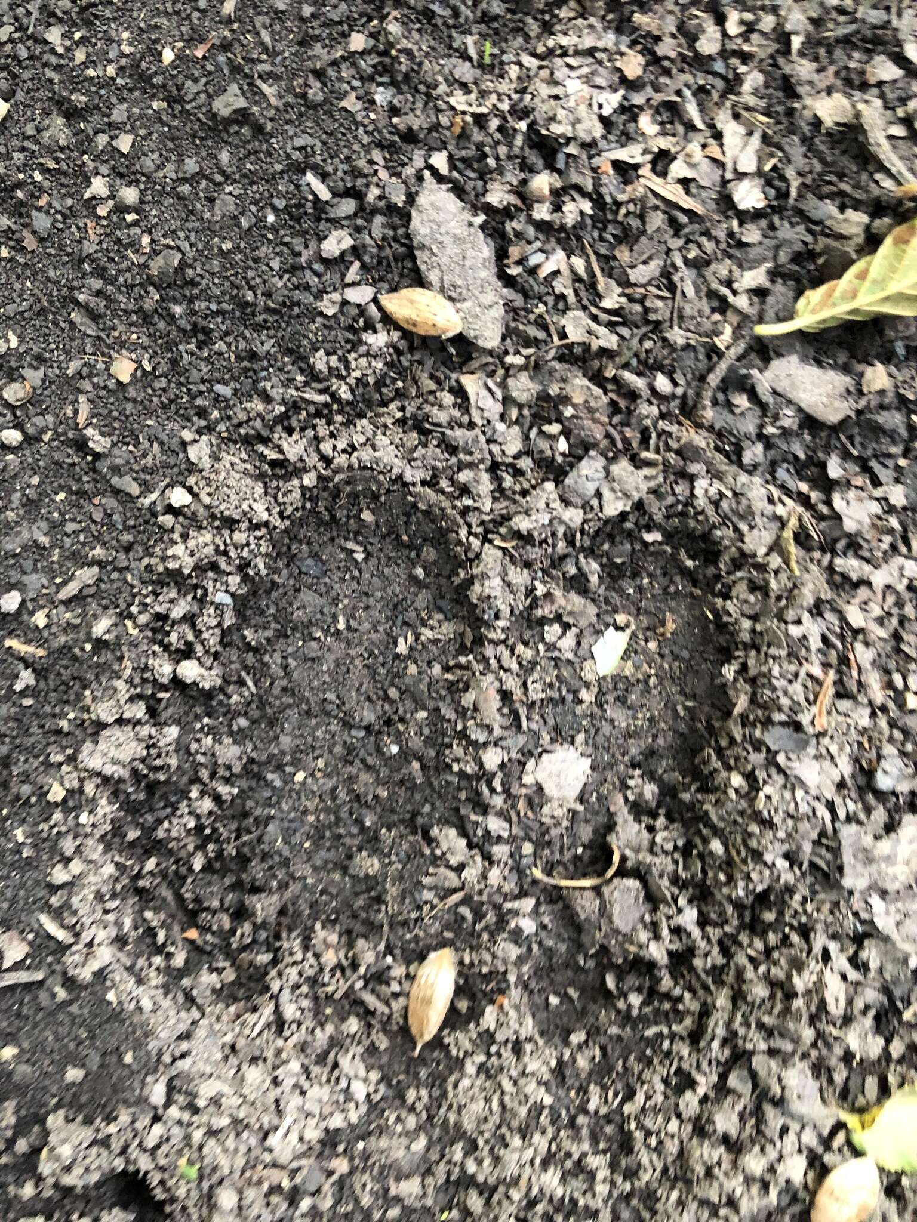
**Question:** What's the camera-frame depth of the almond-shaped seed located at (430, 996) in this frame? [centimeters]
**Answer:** 13.8 cm.

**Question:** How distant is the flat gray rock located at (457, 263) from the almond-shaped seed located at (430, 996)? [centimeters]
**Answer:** 9.9 cm.

